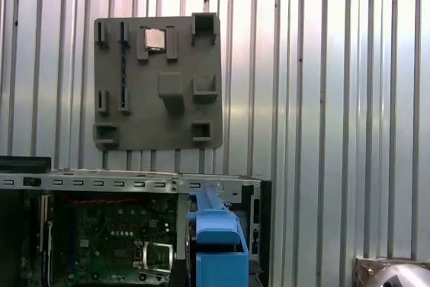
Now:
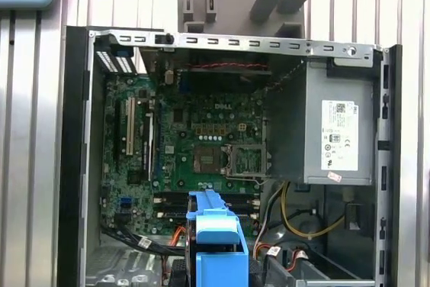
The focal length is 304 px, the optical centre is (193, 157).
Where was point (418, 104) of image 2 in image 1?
[342, 190]
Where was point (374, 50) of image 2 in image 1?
[243, 186]
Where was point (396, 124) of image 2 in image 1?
[263, 260]
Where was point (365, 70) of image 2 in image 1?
[236, 205]
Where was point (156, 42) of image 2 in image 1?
[25, 184]
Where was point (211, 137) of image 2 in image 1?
[123, 233]
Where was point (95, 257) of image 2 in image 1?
out of view
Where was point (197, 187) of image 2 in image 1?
[111, 279]
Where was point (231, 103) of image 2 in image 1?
hidden
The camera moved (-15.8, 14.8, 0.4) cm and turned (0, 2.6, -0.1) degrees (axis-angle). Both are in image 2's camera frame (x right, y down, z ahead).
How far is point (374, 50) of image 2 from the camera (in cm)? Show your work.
In image 1: (243, 186)
Lens distortion: small
With the camera's turn undone = (243, 186) rotated by (0, -2.6, 0.1) degrees = (229, 186)
Shift in x = 229 - 374 = -145 px
Pixels from centre = 229 - 193 = 36 px
Depth = (focal length * move right - pixels from centre * move ahead) / shift = (304 * (-15.8) - 36 * 0.4) / (-145) = (-4803.2 - 14.4) / (-145) = -4817.6 / (-145) = 33.2 cm
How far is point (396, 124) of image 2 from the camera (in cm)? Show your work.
In image 1: (263, 260)
Lens distortion: small
With the camera's turn undone = (263, 260) rotated by (0, -2.6, 0.1) degrees = (248, 259)
Shift in x = 248 - 396 = -148 px
Pixels from centre = 248 - 193 = 55 px
Depth = (focal length * move right - pixels from centre * move ahead) / shift = (304 * (-15.8) - 55 * 0.4) / (-148) = (-4803.2 - 22) / (-148) = -4825.2 / (-148) = 32.6 cm
